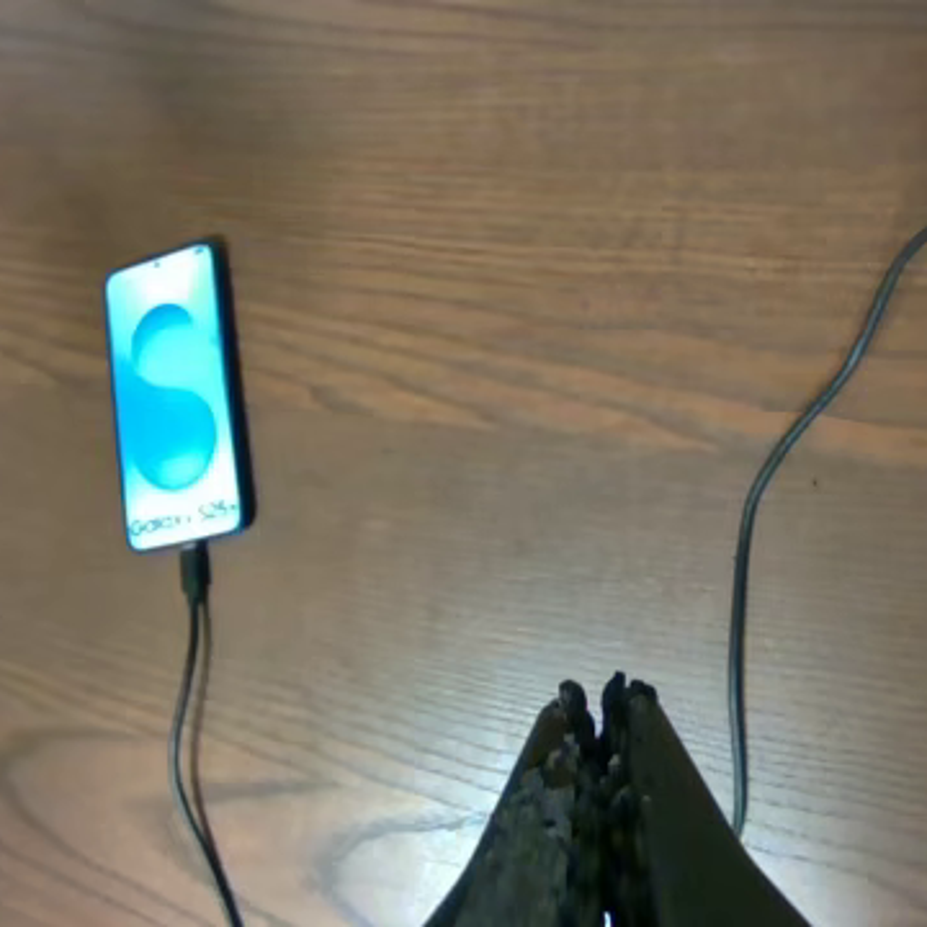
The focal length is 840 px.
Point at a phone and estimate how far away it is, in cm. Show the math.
Pixel: (171, 312)
Edge pixels: (161, 255), (192, 541)
Size in the image = sqrt((192 - 161)**2 + (541 - 255)**2) = 288 px
Physical size ~ 15.7 cm
Depth = focal length * physical size / size in the image = 840 * 15.7 / 288 = 45.8 cm
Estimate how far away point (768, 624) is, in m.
0.359
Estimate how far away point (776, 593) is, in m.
0.360
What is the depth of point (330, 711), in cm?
41.0
